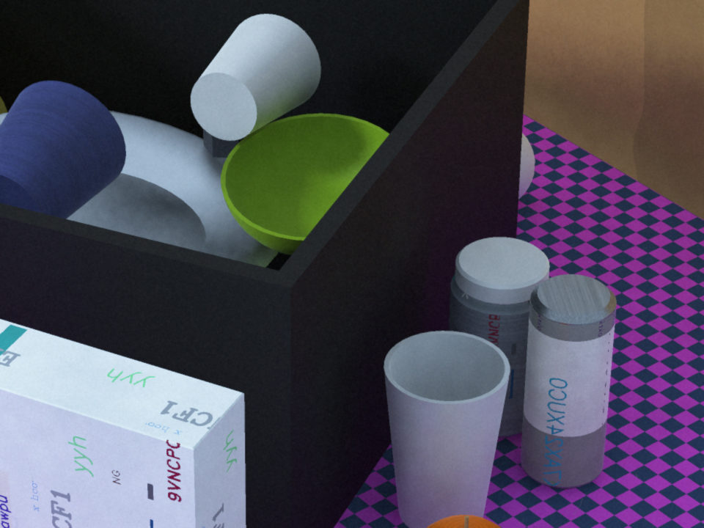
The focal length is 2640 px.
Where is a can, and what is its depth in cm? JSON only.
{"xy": [567, 380], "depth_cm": 162.5}
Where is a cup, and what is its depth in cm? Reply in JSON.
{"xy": [58, 149], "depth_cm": 166.1}
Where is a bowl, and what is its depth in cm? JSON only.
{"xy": [295, 174], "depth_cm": 178.0}
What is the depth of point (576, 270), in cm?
188.7
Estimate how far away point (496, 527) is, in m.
1.55
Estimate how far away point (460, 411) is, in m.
1.57
